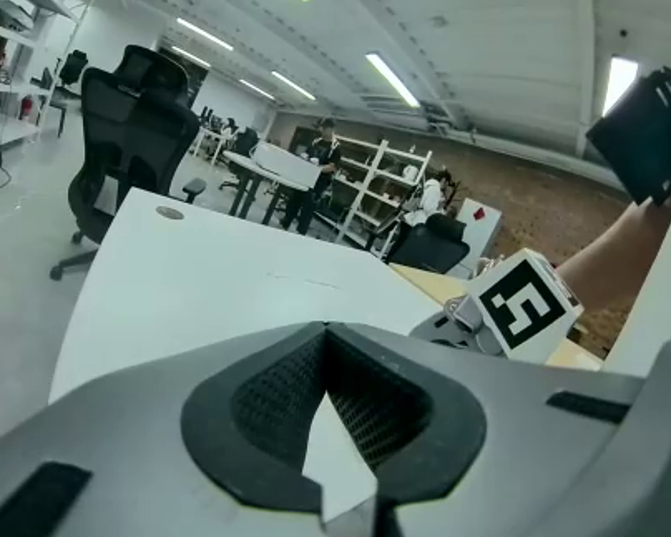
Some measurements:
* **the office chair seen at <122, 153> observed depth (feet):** 2.2
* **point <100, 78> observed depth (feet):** 1.6
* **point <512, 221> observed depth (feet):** 10.4
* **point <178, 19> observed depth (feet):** 8.8
